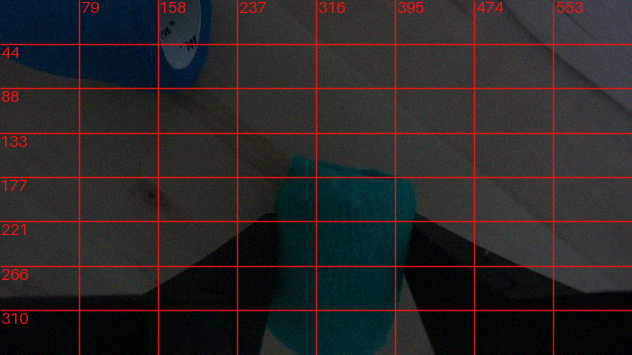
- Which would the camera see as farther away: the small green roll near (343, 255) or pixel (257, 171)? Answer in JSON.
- {"value": "pixel (257, 171)"}
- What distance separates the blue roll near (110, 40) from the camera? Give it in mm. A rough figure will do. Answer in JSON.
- {"value_mm": 90}
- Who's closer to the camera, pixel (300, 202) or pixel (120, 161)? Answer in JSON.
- {"value": "pixel (300, 202)"}
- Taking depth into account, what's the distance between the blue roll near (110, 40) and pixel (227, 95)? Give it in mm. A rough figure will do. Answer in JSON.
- {"value_mm": 44}
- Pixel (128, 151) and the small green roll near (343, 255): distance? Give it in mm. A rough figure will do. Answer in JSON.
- {"value_mm": 96}
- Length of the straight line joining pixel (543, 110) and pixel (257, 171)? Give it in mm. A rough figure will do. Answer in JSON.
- {"value_mm": 117}
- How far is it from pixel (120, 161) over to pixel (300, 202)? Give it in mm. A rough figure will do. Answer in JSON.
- {"value_mm": 83}
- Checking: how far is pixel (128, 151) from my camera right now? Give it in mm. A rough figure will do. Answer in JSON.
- {"value_mm": 128}
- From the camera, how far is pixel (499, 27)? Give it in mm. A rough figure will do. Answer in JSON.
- {"value_mm": 125}
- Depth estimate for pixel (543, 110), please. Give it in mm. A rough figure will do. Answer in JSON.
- {"value_mm": 127}
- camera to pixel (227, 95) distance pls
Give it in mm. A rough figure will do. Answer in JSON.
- {"value_mm": 126}
